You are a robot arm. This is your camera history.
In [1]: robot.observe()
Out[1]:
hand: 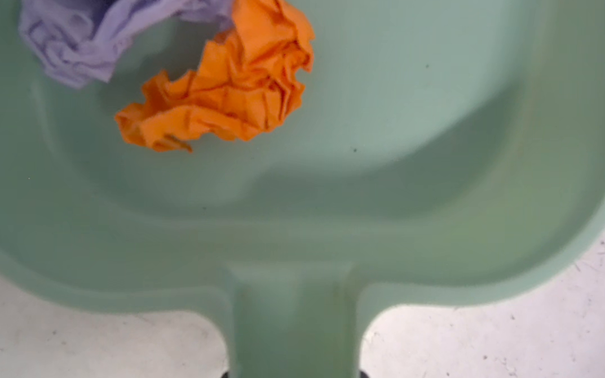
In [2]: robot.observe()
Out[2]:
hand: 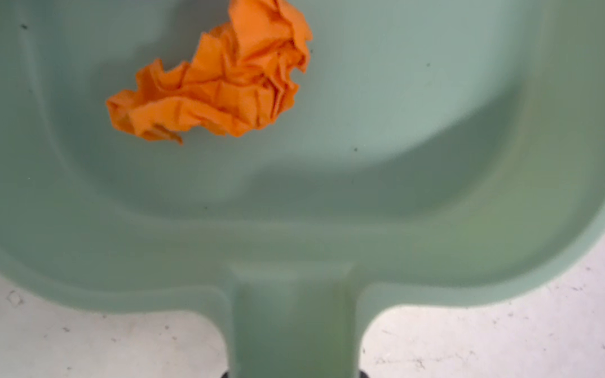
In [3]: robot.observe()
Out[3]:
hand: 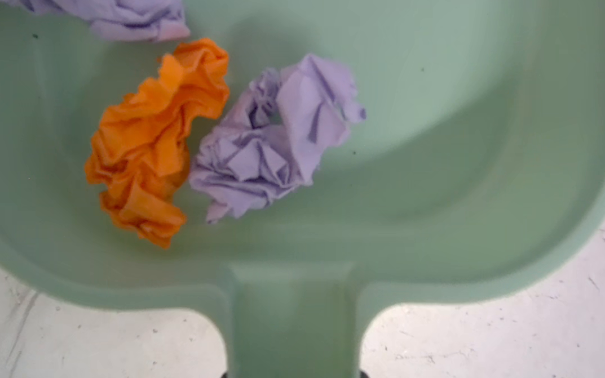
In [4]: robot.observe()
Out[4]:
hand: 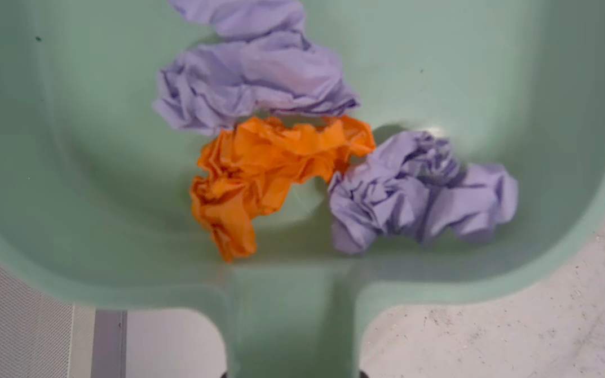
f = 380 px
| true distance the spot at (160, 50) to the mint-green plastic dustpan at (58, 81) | 27 millimetres |
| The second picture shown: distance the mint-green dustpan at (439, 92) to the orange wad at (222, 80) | 55 millimetres |
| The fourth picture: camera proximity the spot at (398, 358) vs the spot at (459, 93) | The spot at (459, 93) |
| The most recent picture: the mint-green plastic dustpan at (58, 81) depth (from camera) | 97 millimetres |
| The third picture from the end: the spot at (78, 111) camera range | 93 millimetres |
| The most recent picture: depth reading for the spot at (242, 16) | 94 millimetres |
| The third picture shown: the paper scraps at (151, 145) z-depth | 85 millimetres |
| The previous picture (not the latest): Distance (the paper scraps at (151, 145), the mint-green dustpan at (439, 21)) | 77 millimetres |
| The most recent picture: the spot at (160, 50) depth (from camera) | 99 millimetres |
